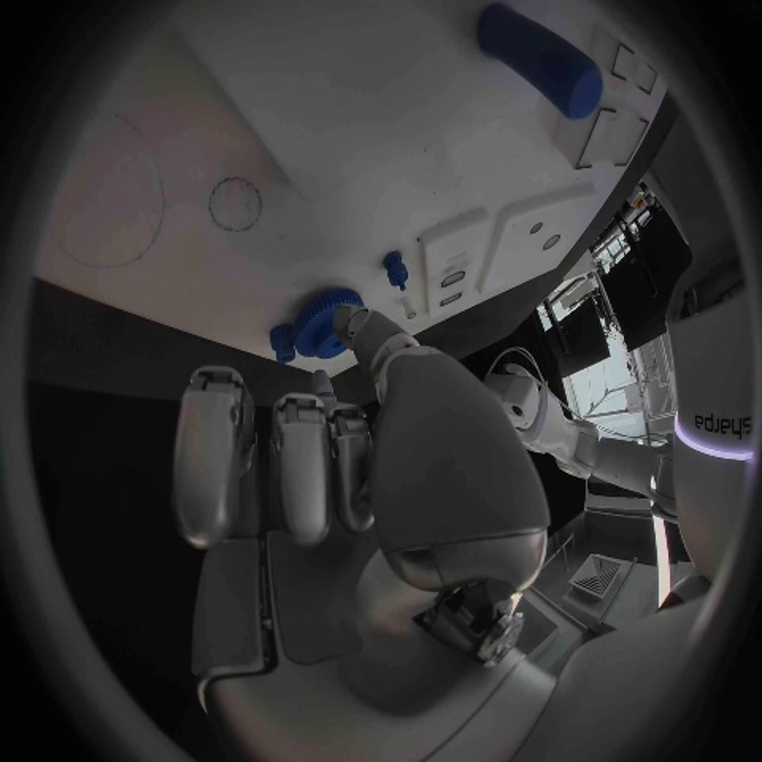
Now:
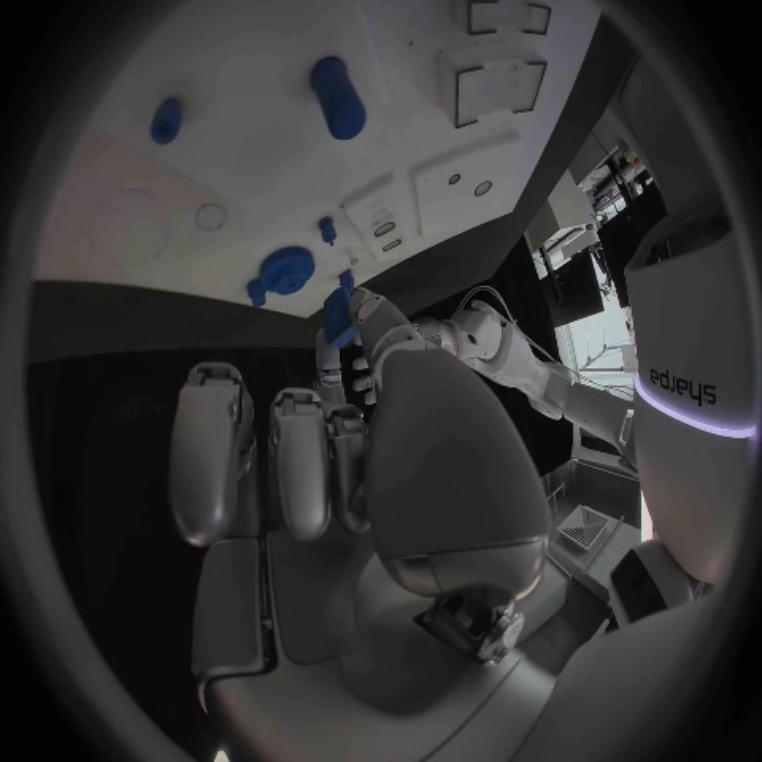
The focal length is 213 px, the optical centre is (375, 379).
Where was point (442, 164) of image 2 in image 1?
[532, 209]
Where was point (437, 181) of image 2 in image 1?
[521, 228]
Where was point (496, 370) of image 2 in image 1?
[533, 438]
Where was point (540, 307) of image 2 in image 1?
[547, 359]
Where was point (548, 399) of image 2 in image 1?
[578, 459]
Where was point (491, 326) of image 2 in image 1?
[533, 393]
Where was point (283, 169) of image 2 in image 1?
[378, 148]
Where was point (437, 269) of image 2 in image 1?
[472, 327]
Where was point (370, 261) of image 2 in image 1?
[423, 315]
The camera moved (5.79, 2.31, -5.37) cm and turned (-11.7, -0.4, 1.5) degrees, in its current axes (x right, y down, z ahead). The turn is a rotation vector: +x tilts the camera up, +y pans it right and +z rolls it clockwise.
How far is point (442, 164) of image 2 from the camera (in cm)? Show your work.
Match in image 1: (532, 209)
Lens distortion: too large to triangulate
Depth by eye: about 14.3 cm
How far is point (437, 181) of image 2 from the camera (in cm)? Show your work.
Match in image 1: (521, 228)
Lens distortion: too large to triangulate
Depth by eye: about 16.1 cm
